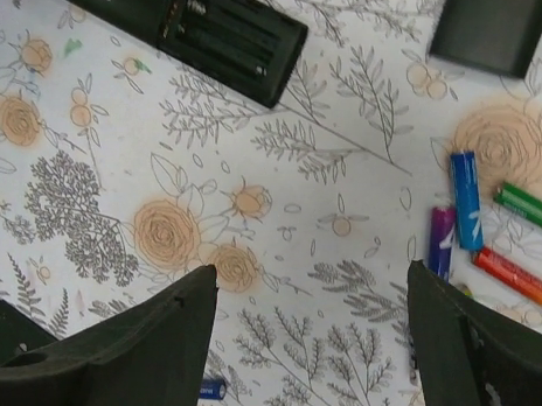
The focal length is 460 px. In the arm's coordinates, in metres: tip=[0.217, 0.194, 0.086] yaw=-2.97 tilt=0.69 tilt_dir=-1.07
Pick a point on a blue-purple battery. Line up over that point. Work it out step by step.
Blue-purple battery: pixel (213, 386)
Going straight down, the gripper lands at: (353, 222)
Error right in the picture ≈ -0.078 m
Error up in the picture ≈ -0.101 m
Picture right, in the arm's axes = (cos(yaw), sin(yaw)) = (cos(-2.97), sin(-2.97)) = (-0.985, -0.171)
Picture up, in the arm's axes = (-sin(yaw), cos(yaw)) = (0.171, -0.985)
Move = error right × picture right + error up × picture up = -0.078 × (-0.985, -0.171) + (-0.101) × (0.171, -0.985) = (0.060, 0.113) m
Target = tip + move = (0.217, 0.194) + (0.060, 0.113) = (0.277, 0.307) m
Distance to move = √(0.060² + 0.113²) = 0.128 m
Lined up before moving (within 0.02 m)? 0.128 ≥ 0.02, so no
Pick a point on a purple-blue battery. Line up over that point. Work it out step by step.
Purple-blue battery: pixel (461, 161)
Going straight down, the gripper lands at: (353, 222)
Error right in the picture ≈ 0.047 m
Error up in the picture ≈ 0.031 m
Picture right, in the arm's axes = (cos(yaw), sin(yaw)) = (cos(-2.97), sin(-2.97)) = (-0.985, -0.171)
Picture up, in the arm's axes = (-sin(yaw), cos(yaw)) = (0.171, -0.985)
Move = error right × picture right + error up × picture up = 0.047 × (-0.985, -0.171) + 0.031 × (0.171, -0.985) = (-0.041, -0.039) m
Target = tip + move = (0.217, 0.194) + (-0.041, -0.039) = (0.176, 0.155) m
Distance to move = √((-0.041)² + (-0.039)²) = 0.057 m
Lined up before moving (within 0.02 m)? 0.057 ≥ 0.02, so no
